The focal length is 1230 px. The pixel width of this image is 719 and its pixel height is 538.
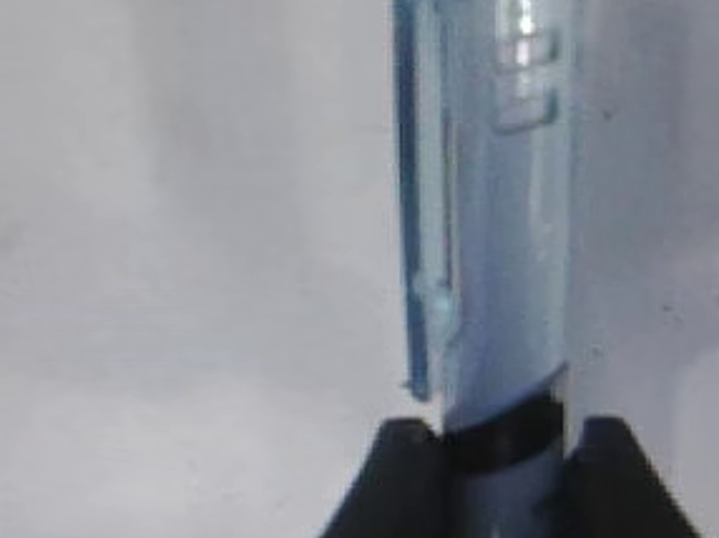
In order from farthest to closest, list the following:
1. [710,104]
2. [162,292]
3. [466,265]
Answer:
[162,292]
[710,104]
[466,265]

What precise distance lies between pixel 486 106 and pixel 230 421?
6.6cm

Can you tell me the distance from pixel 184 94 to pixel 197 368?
1.31 inches

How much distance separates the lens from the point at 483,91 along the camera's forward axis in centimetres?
9.8

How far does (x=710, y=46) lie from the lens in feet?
0.401

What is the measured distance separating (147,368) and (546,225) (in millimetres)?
63

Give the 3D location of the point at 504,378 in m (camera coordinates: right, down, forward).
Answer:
(0.013, 0.010, 0.108)

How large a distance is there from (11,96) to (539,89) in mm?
66

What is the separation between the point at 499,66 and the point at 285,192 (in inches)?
1.78

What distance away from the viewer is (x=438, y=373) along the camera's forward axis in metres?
0.111

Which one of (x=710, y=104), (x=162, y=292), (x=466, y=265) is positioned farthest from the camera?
(x=162, y=292)

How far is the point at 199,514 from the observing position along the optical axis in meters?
0.157

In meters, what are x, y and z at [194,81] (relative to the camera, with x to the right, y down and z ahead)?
(-0.018, -0.020, 0.134)

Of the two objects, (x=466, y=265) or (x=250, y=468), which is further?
(x=250, y=468)

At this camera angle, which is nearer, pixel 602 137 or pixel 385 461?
pixel 385 461

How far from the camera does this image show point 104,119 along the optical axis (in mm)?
138

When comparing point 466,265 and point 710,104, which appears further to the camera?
point 710,104

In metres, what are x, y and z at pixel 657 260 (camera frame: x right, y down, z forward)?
(0.033, -0.001, 0.133)

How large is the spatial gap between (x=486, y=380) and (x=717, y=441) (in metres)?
0.045

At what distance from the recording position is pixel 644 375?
13.8 centimetres

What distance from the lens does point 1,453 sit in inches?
6.24

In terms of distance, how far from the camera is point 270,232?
0.140 meters

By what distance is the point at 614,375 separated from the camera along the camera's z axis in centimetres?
13.9
